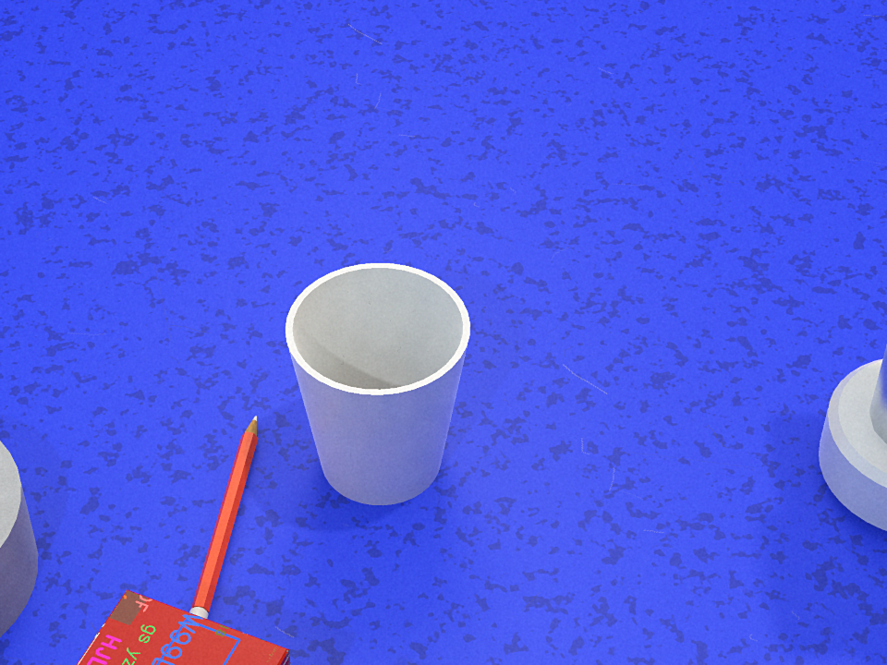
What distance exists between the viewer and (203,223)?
0.959 m

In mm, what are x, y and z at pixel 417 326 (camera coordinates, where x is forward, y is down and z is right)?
(825, -3, -12)

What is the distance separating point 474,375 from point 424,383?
12.5cm

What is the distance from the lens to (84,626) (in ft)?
2.560

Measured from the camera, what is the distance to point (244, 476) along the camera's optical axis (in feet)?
2.729

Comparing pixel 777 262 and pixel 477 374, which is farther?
pixel 777 262

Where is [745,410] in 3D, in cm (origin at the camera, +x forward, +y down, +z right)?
(87.0, 3.7, 14.3)

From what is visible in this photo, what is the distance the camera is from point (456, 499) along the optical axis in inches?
32.71

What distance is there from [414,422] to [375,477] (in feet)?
0.140

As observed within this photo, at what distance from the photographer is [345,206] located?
96.9cm

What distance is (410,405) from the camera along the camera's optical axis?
30.26 inches

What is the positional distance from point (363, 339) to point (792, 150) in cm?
30.3

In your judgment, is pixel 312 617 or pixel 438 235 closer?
pixel 312 617

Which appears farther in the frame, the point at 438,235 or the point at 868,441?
the point at 438,235

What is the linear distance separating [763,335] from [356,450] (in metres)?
0.231

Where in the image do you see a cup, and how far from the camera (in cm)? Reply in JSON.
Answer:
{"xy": [379, 351], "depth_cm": 83.9}

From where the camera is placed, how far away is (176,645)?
0.682m

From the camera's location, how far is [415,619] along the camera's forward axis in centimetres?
78.4
